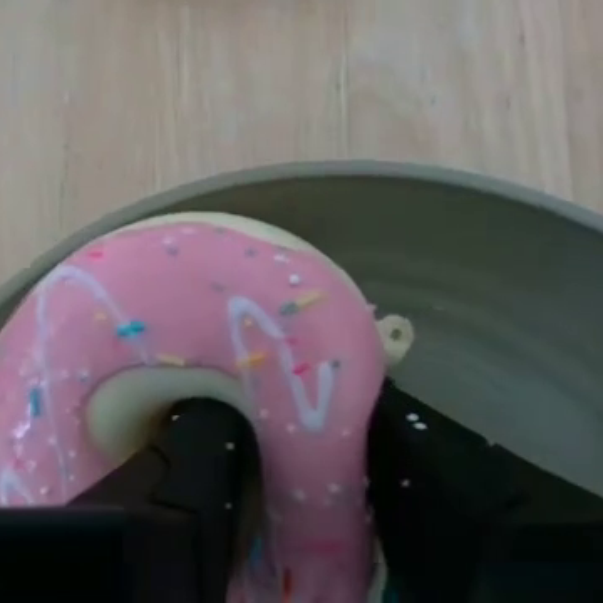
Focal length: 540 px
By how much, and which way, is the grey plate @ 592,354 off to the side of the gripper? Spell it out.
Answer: two inches right
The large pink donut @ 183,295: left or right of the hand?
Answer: left
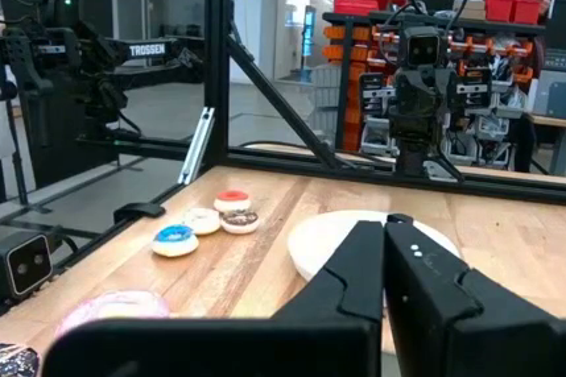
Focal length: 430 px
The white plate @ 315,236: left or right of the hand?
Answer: left
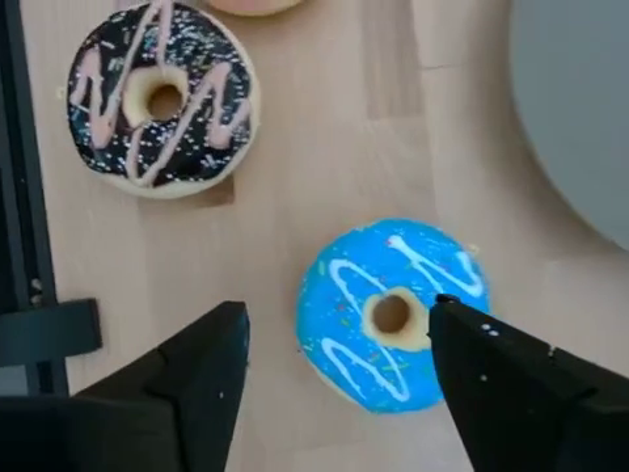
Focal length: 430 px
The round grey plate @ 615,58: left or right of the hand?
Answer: right
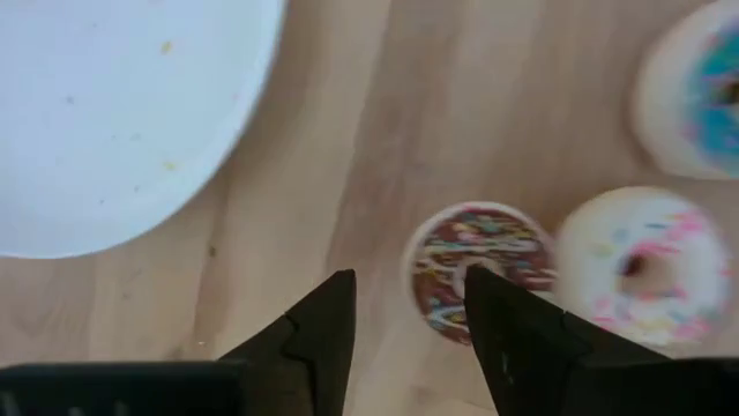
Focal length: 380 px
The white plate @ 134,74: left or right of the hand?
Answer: left
